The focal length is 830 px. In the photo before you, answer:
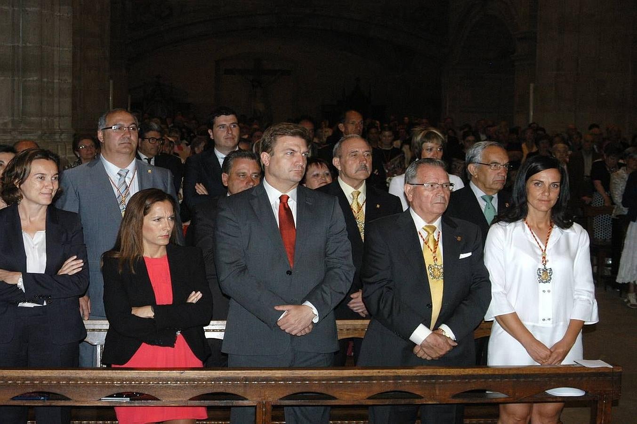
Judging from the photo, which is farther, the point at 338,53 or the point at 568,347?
the point at 338,53

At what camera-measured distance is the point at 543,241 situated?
13.4ft

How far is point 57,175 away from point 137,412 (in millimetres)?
1215

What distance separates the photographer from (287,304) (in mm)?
3803

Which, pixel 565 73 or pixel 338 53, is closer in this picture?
pixel 565 73

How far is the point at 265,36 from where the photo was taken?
2806cm

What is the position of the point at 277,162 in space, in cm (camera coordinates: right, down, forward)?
(-19, -23, 391)

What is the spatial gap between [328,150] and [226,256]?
4363 millimetres

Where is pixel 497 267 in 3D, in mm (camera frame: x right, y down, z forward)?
(881, 272, 4086)

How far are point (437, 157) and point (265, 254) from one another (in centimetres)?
231

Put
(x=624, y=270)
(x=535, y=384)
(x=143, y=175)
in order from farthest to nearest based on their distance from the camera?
(x=624, y=270) → (x=143, y=175) → (x=535, y=384)

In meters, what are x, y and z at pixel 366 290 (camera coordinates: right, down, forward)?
(0.23, 0.38, 4.00)

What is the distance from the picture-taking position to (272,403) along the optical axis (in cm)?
347

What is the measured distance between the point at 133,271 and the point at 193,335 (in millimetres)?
413

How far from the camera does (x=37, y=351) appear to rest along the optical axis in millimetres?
3963

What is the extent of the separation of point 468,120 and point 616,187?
50.9 feet

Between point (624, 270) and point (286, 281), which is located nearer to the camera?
point (286, 281)

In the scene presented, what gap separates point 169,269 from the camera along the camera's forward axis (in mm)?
3973

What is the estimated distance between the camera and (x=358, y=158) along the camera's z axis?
198 inches

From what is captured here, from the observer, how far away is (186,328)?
3893mm

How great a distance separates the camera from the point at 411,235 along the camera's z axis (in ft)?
13.1

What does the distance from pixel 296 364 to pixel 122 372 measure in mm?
837

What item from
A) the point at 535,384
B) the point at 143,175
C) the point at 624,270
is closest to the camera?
the point at 535,384
